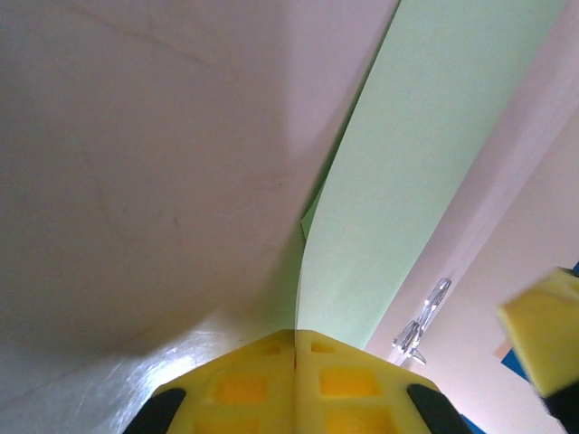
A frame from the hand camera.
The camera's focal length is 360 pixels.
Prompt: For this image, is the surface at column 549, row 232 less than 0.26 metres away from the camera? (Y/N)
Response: N

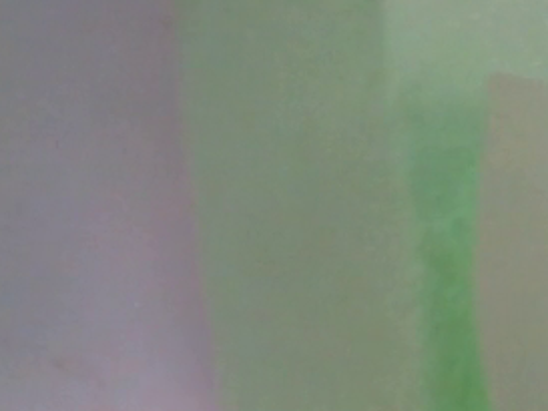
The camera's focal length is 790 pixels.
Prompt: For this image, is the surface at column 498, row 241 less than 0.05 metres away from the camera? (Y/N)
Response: N

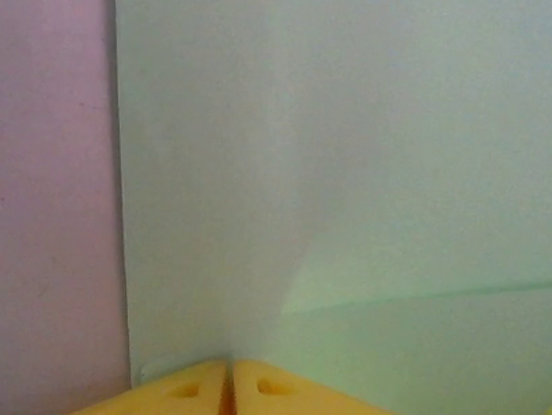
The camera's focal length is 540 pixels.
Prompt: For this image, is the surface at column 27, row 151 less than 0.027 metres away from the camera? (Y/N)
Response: N

